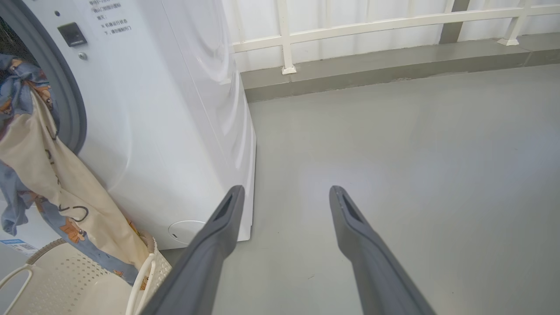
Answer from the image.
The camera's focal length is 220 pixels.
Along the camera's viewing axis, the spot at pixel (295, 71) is 100.0 centimeters out.
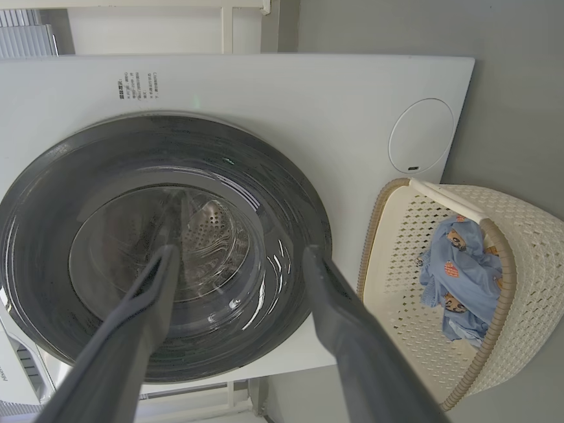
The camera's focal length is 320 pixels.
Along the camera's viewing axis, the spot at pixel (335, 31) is 82.7 centimeters out.
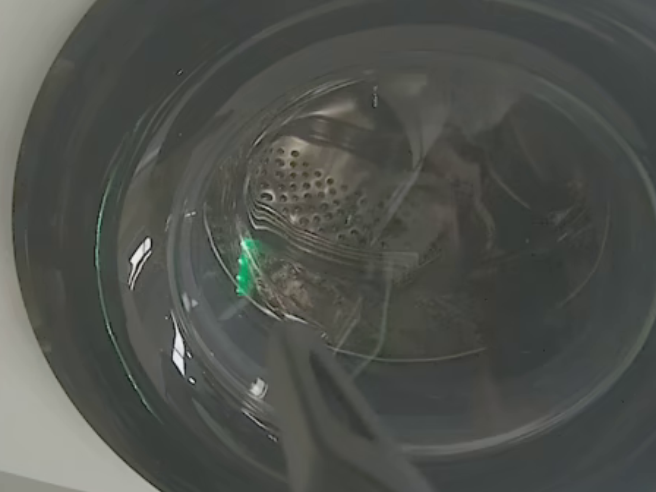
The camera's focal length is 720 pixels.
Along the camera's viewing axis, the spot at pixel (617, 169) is 44.3 centimeters out.
